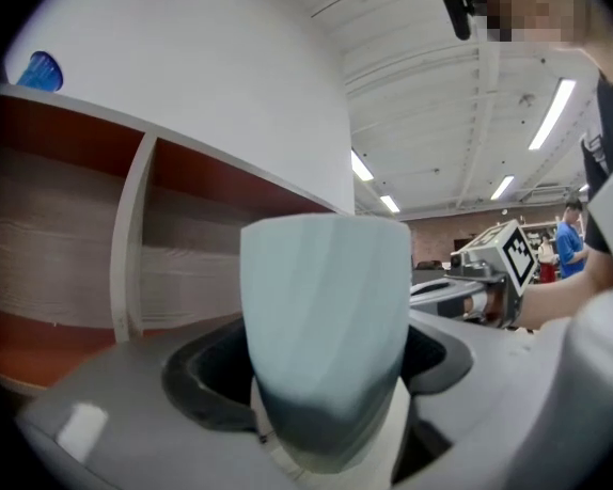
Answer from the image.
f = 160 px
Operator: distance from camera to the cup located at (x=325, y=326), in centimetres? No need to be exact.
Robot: Relative to the camera, the cup located at (x=325, y=326) sits at a depth of 5 cm.
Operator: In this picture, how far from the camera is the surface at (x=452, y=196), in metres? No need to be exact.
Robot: Measured from the camera, the surface at (x=452, y=196) is 3.13 m away.
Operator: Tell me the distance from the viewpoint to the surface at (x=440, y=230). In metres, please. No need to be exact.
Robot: In camera coordinates, the surface at (x=440, y=230) has a depth of 3.60 m.
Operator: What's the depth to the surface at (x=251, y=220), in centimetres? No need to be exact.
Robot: The surface at (x=251, y=220) has a depth from the camera of 31 cm.
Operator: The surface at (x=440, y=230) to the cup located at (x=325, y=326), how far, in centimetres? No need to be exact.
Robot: The vector from the surface at (x=440, y=230) to the cup located at (x=325, y=326) has a length of 514 cm.
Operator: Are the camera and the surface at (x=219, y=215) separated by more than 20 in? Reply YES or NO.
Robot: NO
